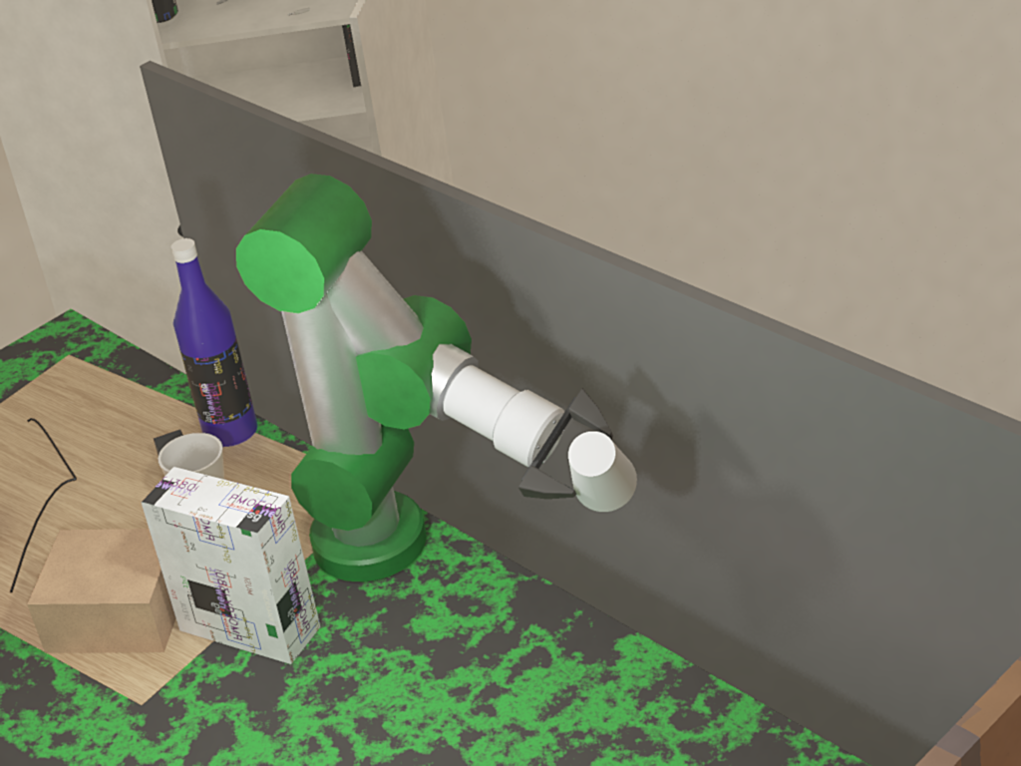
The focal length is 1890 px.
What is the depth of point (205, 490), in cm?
215.8
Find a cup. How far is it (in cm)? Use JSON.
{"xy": [600, 473], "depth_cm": 207.1}
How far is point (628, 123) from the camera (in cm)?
481.2
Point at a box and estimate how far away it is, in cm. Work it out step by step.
Pixel: (102, 593)
Edge pixels: (33, 591), (166, 590)
Apparent size = √((166 − 33)² + (591 − 590)²) = 133 px
Actual size ≈ 15.8 cm
Depth = focal length × actual size ÷ apparent size = 1890 × 15.8 ÷ 133 = 224.5 cm
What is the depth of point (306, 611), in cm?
221.9
